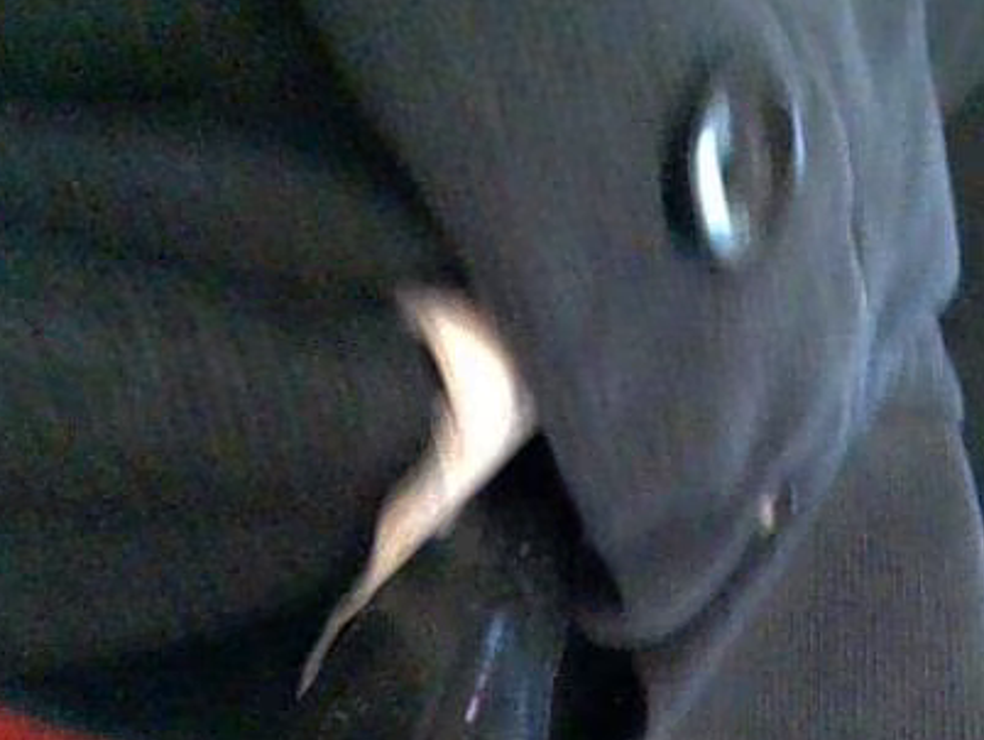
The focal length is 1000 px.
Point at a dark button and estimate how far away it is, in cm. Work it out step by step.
Position in the image: (742, 153)
Edges: (744, 67), (744, 256)
Size in the image = 256 - 67 = 189 px
Real size: about 1.4 cm
Distance = focal length * real size / size in the image = 1000 * 1.4 / 189 = 7.4 cm
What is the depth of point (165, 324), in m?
0.067
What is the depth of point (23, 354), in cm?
6.5
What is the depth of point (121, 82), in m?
0.066
